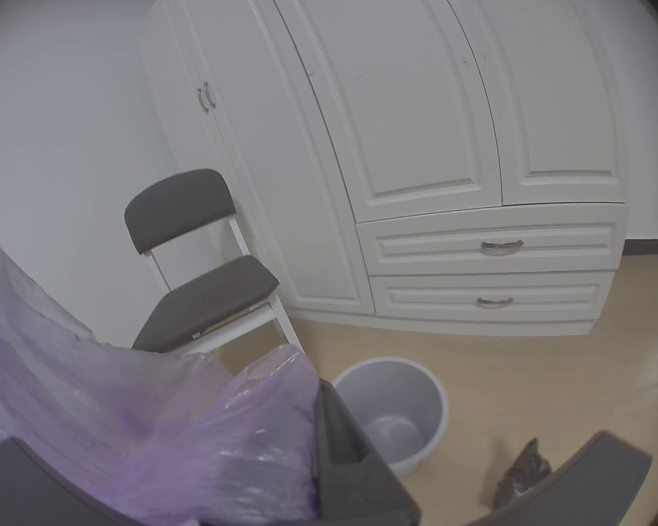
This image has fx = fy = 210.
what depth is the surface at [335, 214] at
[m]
0.657 metres
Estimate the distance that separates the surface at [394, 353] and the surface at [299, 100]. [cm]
85.2 centimetres
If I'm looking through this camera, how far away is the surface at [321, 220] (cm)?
68.9 centimetres
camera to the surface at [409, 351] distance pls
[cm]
69.7 centimetres
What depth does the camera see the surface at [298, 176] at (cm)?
63.9 centimetres
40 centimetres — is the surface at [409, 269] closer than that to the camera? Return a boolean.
false
